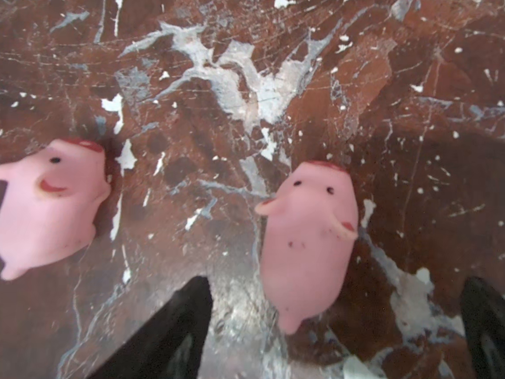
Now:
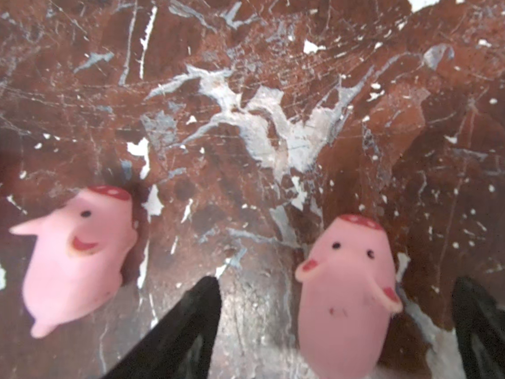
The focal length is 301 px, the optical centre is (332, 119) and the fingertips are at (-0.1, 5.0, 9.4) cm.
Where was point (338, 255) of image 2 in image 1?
[298, 191]
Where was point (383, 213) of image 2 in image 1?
[350, 161]
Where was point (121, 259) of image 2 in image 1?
[93, 210]
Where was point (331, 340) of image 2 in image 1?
[290, 273]
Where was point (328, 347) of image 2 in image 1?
[287, 279]
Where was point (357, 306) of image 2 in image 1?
[315, 238]
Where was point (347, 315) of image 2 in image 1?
[306, 247]
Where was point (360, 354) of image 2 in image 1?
[319, 286]
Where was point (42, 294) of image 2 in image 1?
[12, 237]
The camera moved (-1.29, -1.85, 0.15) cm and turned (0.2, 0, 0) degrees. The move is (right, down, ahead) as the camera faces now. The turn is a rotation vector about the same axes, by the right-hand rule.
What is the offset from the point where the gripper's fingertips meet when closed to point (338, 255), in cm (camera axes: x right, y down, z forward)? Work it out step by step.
In image 1: (298, 191)
Lens distortion: small
Corrected for the turn = (298, 191) rotated by (-0.2, 0, 0) degrees = (298, 192)
Disparity in y = 192 - 255 = -63 px
Pixels from centre = 192 - 119 = 73 px
Depth = (focal length * move down - pixels from centre * move ahead) / disparity = (301 * (-1.85) - 73 * 0.15) / (-63) = (-556.85 - 10.95) / (-63) = -567.8 / (-63) = 9.0 cm
Right of the camera ≈ 0.2 cm
Down from the camera ≈ 3.8 cm
Offset = (right, down, depth) - fingertips = (0.2, 3.8, 9.0) - (-0.1, 5.0, 9.4) = (0.3, -1.2, -0.4) cm
Would closing now pinch that exact spot? maybe
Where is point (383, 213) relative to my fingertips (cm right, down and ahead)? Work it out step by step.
In image 1: (350, 161)
Lens distortion: small
Corrected for the turn = (350, 161) rotated by (-0.2, 0, 0) degrees = (350, 162)
Disparity in y = 162 - 213 = -51 px
Pixels from centre = 162 - 119 = 43 px
Depth = (focal length * move down - pixels from centre * move ahead) / disparity = (301 * (-1.85) - 43 * 0.15) / (-51) = (-556.85 - 6.45) / (-51) = -563.3 / (-51) = 11.0 cm
Right of the camera ≈ 1.9 cm
Down from the camera ≈ 3.2 cm
Offset = (right, down, depth) - fingertips = (1.9, 3.2, 11.0) - (-0.1, 5.0, 9.4) = (2.0, -1.8, 1.6) cm
Would closing now pinch that exact spot? no
